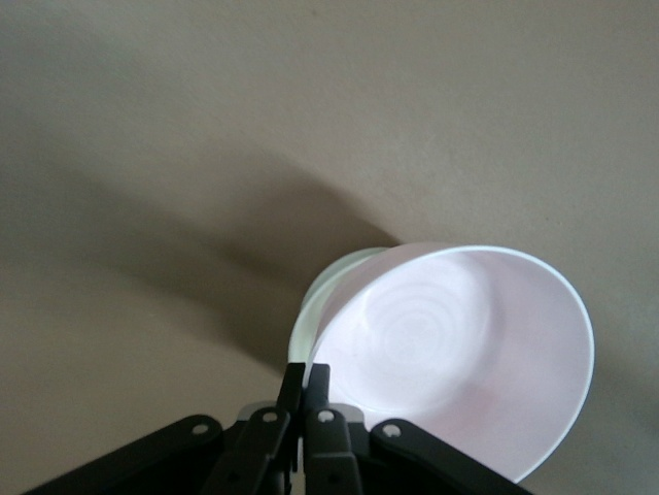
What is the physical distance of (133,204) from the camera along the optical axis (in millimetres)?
213

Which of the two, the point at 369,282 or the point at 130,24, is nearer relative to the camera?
the point at 369,282

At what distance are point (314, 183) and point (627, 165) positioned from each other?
0.685ft

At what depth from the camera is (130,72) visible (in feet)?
0.641

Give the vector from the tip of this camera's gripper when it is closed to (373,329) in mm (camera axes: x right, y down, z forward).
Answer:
(30, -25, 29)

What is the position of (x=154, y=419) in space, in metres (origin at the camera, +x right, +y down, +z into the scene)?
(-0.112, 0.105, 0.249)

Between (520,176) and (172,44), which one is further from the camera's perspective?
(520,176)

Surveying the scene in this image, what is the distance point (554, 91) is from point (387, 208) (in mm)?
123

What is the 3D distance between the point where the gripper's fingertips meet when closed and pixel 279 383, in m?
0.100

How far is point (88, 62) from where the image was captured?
0.191 m

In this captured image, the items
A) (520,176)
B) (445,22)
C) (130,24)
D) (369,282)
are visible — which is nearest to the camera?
(369,282)

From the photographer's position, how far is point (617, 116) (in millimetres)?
250

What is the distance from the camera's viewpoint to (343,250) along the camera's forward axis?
24.1cm

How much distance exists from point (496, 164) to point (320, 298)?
13.5cm

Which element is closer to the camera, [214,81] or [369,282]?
[369,282]

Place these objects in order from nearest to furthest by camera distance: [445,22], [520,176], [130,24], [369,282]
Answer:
[369,282] < [130,24] < [445,22] < [520,176]

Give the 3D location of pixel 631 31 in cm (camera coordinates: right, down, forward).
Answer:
(17.8, -13.1, 23.6)

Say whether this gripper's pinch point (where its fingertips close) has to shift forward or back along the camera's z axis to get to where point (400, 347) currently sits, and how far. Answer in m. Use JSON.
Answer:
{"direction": "forward", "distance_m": 0.034}

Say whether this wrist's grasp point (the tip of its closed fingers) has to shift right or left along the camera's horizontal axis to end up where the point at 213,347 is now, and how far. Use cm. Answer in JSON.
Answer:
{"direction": "left", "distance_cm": 6.2}

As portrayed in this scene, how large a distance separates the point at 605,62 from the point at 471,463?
0.254 meters

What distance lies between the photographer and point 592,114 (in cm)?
24.6

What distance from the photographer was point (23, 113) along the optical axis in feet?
0.629

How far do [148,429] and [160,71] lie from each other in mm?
211

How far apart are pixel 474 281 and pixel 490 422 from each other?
6.7cm

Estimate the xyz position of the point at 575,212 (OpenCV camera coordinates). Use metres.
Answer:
(0.162, -0.026, 0.264)

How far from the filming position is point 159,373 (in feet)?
0.794

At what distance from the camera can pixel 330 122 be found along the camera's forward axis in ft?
0.720
